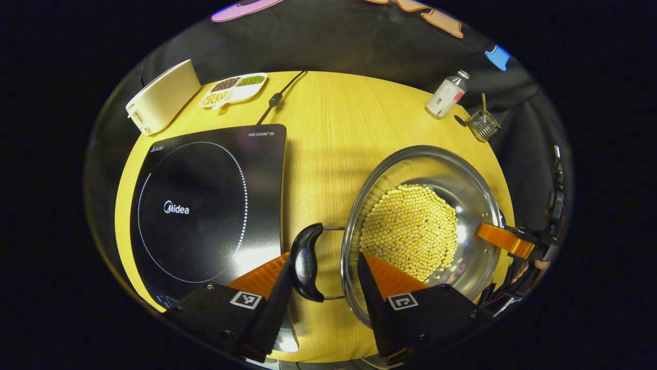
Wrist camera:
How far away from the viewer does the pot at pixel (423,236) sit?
0.193 metres
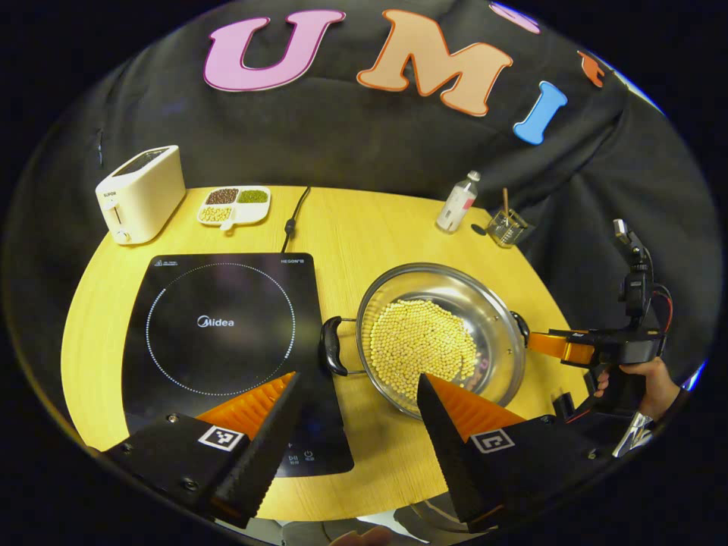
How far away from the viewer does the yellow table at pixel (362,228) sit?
0.511 metres
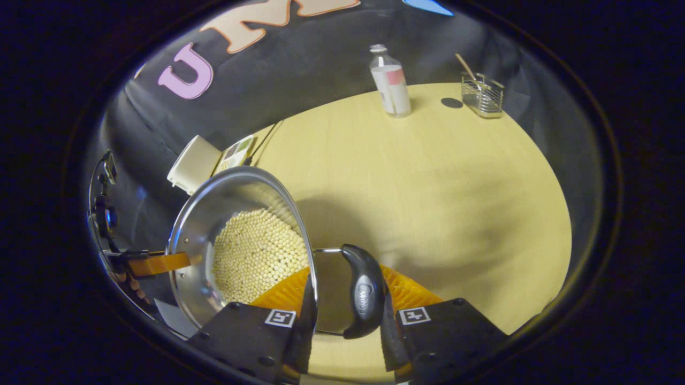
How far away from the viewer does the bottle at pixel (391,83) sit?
0.241 metres
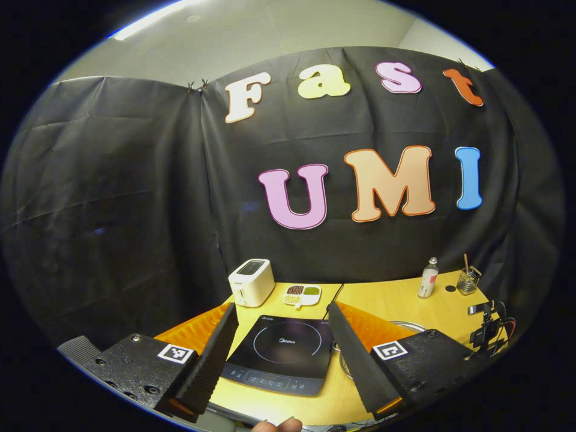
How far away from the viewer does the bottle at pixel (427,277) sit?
0.525 metres
